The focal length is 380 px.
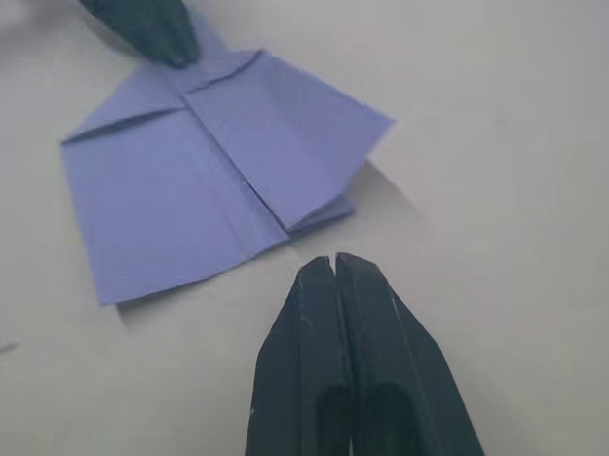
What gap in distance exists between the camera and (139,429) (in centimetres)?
9.0

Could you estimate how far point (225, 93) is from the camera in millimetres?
152

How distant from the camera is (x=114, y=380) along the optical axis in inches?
3.75

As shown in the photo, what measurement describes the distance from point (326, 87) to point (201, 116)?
49mm

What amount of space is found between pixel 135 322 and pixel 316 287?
0.189 feet

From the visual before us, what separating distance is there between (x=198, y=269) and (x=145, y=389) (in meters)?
0.033

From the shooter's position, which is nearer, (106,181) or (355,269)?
(355,269)

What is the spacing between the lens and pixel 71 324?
102 millimetres

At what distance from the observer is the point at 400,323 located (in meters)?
0.068

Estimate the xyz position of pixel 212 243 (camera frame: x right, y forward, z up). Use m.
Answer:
(-0.027, 0.113, -0.004)

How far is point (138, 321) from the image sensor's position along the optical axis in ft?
0.339

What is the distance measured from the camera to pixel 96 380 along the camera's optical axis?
0.095 meters

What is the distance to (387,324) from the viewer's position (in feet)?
0.219

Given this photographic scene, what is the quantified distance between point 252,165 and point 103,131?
0.058m

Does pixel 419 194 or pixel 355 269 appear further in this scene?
pixel 419 194

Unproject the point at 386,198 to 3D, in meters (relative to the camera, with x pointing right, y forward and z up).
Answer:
(0.028, 0.132, 0.010)

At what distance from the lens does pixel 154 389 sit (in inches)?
3.72

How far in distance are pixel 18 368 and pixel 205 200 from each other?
0.066 meters

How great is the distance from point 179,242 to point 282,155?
0.149ft

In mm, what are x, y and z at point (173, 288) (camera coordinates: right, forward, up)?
(-37, 108, -17)

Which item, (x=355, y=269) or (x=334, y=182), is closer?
(x=355, y=269)
